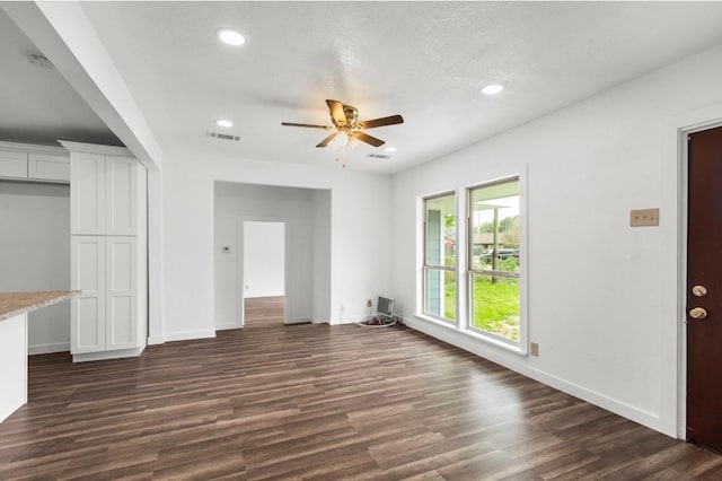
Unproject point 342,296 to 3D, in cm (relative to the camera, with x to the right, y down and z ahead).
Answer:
(-33, 98, 592)

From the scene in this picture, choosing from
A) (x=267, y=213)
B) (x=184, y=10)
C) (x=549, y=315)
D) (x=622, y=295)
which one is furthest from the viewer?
(x=267, y=213)

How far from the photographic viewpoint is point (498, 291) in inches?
165

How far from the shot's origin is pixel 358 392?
3184mm

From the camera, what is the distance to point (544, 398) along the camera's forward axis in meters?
3.06

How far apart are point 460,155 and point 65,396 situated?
504 centimetres

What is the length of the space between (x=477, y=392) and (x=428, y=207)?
10.4 feet

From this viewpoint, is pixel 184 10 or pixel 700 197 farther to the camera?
pixel 700 197

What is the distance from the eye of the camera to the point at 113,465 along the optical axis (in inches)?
82.4

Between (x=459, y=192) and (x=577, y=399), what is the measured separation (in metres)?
2.69

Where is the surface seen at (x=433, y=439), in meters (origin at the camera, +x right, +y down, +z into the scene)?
(0.51, 1.41, 2.39)

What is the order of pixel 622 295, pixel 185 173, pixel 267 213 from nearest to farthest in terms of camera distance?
pixel 622 295
pixel 185 173
pixel 267 213

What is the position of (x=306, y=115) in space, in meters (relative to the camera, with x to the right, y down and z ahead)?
(-0.56, -1.28, 3.49)

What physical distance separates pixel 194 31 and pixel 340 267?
4.22 metres

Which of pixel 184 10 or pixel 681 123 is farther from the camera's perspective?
pixel 681 123

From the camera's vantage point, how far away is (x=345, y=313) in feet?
19.6

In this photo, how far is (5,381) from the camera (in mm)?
2660

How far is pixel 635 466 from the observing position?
6.92 feet

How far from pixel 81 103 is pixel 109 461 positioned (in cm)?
315

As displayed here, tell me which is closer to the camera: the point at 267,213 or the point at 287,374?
the point at 287,374

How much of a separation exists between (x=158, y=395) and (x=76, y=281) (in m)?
1.90

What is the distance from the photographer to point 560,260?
3281mm

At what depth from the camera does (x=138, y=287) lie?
13.8 ft
